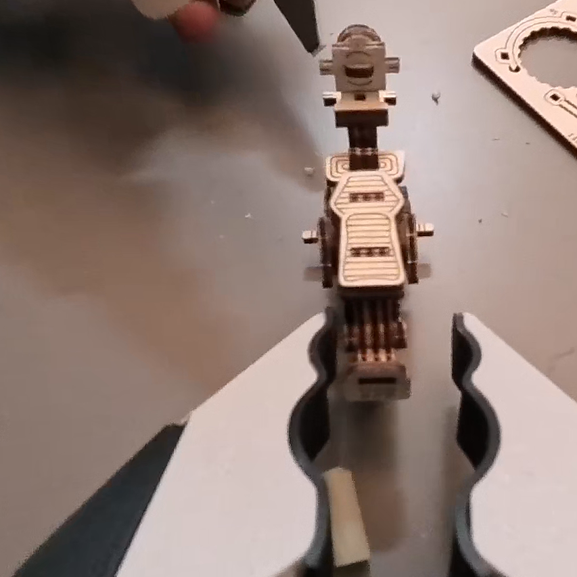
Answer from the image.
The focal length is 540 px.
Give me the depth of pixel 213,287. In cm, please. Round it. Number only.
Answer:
19
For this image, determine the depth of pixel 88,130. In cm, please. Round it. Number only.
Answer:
23
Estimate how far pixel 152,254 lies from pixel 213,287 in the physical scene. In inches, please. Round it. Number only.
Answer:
1
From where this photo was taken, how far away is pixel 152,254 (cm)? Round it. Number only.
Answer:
20
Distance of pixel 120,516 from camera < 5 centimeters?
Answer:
No
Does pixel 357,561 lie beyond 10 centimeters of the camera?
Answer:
Yes
